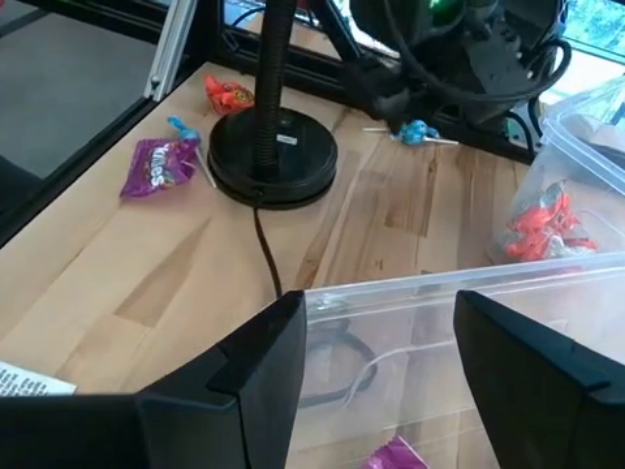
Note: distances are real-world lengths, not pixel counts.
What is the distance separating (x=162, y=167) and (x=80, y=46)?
205.3cm

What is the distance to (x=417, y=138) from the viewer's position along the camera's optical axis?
49.4 cm

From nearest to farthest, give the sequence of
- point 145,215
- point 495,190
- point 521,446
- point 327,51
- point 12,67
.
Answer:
point 521,446
point 145,215
point 495,190
point 327,51
point 12,67

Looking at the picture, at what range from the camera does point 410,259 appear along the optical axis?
381 millimetres

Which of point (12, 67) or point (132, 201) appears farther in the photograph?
point (12, 67)

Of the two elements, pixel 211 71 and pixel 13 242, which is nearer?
pixel 13 242

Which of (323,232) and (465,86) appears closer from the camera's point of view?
(465,86)

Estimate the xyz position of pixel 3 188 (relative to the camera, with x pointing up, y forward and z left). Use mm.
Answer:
(53, 513, 355)

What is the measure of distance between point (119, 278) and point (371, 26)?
0.830 ft

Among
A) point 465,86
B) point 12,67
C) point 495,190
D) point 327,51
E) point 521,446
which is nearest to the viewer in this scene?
point 521,446

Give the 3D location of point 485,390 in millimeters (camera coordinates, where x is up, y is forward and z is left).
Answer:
(-32, 85, -36)

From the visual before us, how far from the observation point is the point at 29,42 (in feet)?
6.491

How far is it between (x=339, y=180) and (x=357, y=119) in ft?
0.386

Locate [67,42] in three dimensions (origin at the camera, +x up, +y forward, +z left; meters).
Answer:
(0.887, 2.030, 1.128)

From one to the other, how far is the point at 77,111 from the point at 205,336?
68.40 inches

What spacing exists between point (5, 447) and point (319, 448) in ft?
0.852

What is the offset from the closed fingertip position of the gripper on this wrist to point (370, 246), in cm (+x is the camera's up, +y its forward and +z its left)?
(0.7, 27.6, -3.4)

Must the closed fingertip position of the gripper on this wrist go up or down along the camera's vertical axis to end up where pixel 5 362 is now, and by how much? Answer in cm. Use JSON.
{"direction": "down", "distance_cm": 6.1}

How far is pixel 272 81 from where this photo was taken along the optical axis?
0.337 m

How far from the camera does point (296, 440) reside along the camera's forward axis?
0.264m

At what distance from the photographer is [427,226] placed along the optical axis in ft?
1.353

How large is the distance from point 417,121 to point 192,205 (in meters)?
0.284

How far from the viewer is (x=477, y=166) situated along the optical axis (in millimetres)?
490

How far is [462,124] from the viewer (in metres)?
0.510

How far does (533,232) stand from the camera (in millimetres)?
359

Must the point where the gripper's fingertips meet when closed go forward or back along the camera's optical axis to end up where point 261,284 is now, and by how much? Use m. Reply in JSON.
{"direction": "forward", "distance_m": 0.233}

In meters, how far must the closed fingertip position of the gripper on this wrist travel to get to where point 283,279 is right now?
0.244
